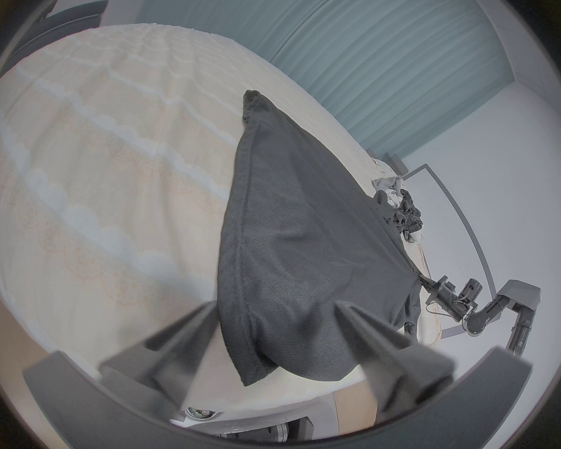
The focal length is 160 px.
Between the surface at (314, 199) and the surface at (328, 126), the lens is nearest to the surface at (314, 199).
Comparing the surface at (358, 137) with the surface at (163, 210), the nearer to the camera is the surface at (163, 210).
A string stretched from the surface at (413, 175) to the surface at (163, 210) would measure 192.6cm.
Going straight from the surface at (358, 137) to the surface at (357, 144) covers 53.1cm.
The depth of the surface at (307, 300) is 11.7cm.
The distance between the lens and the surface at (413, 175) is 128.4cm.
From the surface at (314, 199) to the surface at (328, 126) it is 58.8cm.
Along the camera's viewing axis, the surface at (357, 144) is 108.3cm out.
